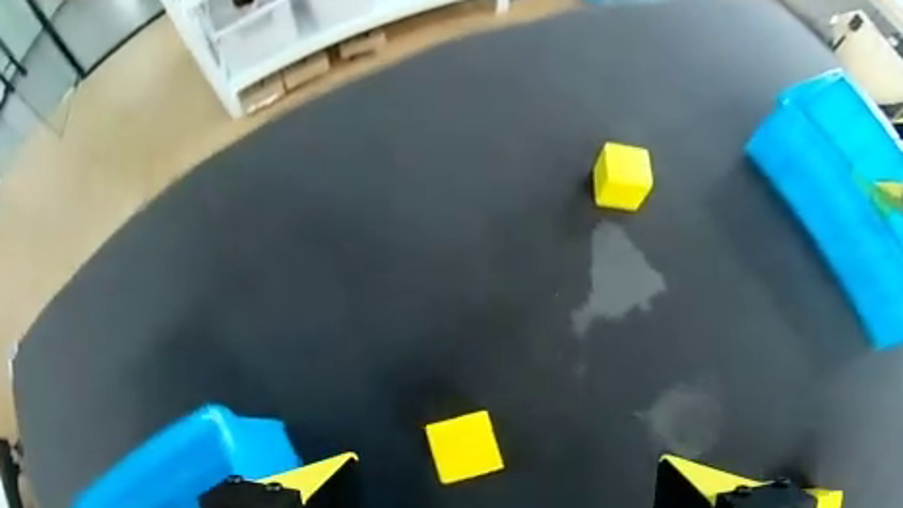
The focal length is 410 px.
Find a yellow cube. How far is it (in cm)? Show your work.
Position in the image: (460, 441)
Opposite edges: (432, 456), (496, 438)
Apparent span = sqrt((496 - 432)^2 + (456 - 438)^2) = 66 px
Actual span ≈ 3.2 cm
Distance from the camera = focal length * actual span / apparent span = 410 * 3.2 / 66 = 19.9 cm
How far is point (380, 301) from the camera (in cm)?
23.3
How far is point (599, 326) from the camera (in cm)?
23.9
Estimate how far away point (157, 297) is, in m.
0.22
